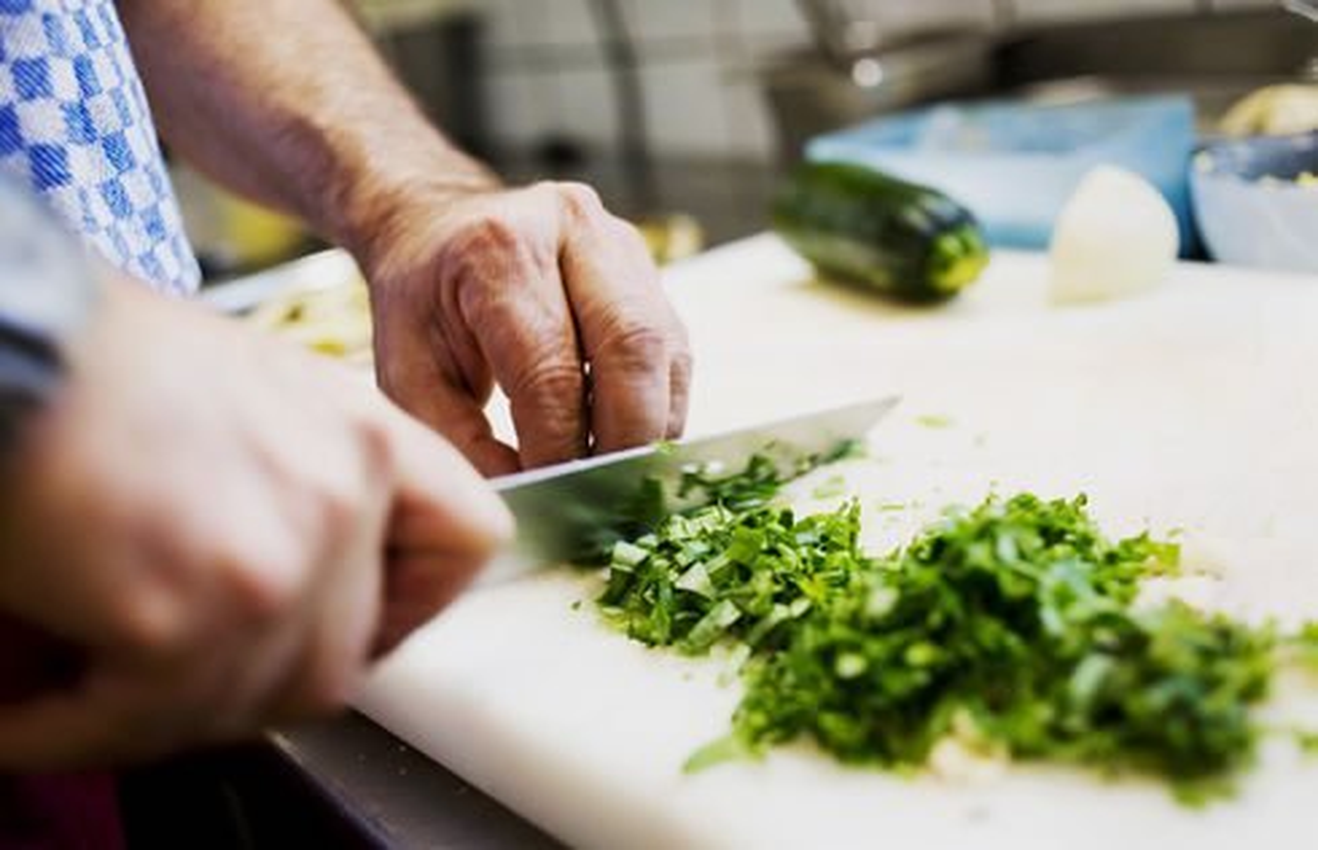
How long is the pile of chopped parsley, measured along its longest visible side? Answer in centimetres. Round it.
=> 20 cm
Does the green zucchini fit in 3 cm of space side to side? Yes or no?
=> No
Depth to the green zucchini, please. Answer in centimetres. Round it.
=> 90 cm
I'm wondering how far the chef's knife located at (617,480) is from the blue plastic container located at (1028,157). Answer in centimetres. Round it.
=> 37 cm
